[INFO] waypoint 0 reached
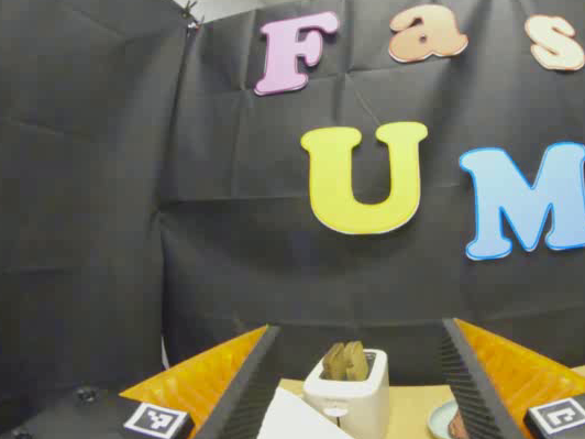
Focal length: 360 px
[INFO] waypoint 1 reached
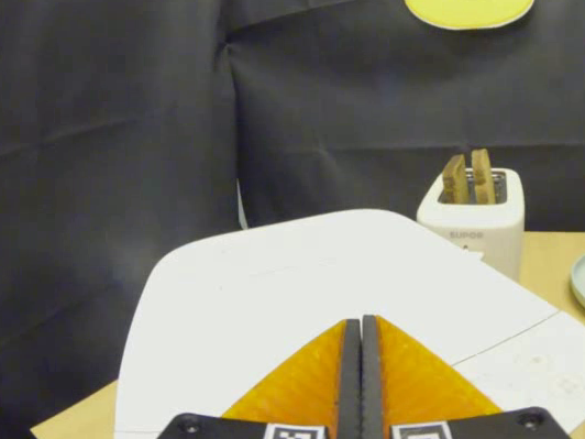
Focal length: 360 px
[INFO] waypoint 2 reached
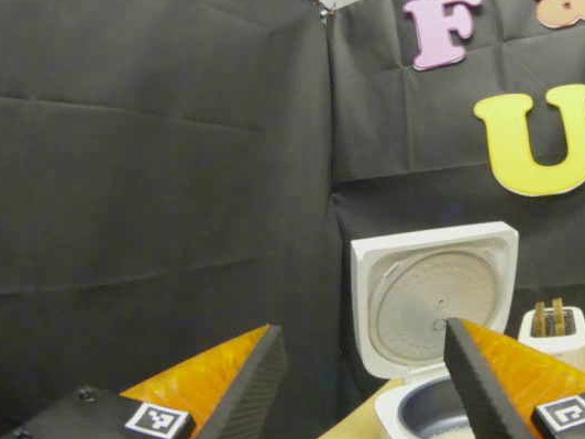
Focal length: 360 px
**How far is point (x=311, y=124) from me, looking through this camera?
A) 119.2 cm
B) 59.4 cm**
A) 119.2 cm

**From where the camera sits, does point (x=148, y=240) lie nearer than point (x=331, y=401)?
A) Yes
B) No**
A) Yes

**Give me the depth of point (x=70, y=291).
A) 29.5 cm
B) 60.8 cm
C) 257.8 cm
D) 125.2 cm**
B) 60.8 cm

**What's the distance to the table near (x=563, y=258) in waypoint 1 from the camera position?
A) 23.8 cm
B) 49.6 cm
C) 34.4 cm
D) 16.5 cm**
B) 49.6 cm

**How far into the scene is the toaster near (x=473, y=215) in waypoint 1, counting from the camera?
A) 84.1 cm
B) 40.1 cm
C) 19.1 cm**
B) 40.1 cm

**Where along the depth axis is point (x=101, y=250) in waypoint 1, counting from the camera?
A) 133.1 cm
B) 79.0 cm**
B) 79.0 cm

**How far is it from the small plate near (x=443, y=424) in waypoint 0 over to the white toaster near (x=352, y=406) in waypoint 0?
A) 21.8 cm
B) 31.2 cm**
A) 21.8 cm

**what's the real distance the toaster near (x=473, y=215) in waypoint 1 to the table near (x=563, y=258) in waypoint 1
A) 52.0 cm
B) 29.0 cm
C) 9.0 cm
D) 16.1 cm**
B) 29.0 cm

